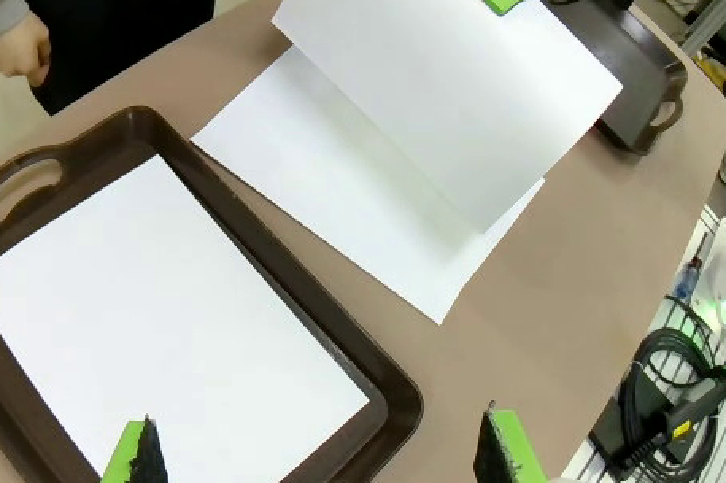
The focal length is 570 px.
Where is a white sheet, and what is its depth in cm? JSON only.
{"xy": [291, 135], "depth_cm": 56.8}
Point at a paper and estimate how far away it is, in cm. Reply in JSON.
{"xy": [127, 309], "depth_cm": 46.4}
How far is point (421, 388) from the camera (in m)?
0.495
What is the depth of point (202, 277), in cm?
48.9
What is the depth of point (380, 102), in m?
0.517
